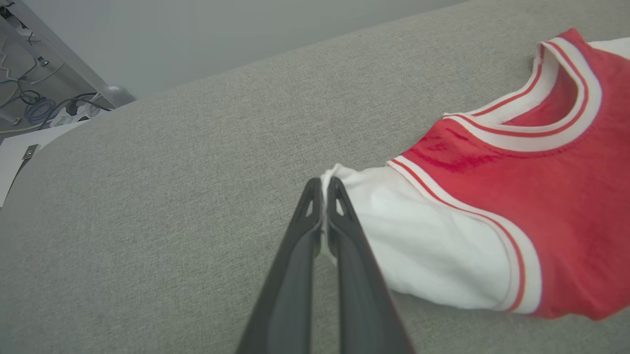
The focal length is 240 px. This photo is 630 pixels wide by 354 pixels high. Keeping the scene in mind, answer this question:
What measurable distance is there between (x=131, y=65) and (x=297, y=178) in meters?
0.488

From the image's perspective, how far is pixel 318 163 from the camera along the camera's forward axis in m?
0.207

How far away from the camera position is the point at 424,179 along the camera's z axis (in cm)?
17.4

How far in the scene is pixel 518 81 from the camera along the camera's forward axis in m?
0.231

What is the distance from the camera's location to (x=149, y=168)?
0.227 meters

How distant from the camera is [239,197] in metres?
0.200

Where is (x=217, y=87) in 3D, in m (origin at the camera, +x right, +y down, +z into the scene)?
(-0.115, -0.095, 0.282)

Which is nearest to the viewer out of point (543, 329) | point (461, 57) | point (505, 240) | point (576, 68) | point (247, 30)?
point (505, 240)

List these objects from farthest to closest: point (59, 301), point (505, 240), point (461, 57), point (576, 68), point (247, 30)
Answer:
point (247, 30), point (461, 57), point (576, 68), point (59, 301), point (505, 240)

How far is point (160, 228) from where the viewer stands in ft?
0.641

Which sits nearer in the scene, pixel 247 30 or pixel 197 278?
pixel 197 278

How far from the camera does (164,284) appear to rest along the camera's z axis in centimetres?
17.4

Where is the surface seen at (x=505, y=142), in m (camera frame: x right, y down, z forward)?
(0.151, -0.021, 0.186)

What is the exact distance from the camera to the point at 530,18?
29.0 centimetres

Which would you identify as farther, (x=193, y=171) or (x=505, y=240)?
(x=193, y=171)

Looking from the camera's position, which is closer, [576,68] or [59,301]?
[59,301]

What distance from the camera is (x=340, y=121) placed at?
0.227m

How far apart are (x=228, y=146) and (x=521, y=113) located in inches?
10.55

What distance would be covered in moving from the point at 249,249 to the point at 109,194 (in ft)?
0.508

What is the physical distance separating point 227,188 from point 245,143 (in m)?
0.047

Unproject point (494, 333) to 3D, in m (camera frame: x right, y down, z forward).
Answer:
(0.113, 0.104, 0.143)

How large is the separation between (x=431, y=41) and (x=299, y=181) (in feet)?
0.774

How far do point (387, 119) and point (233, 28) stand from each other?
40.1cm
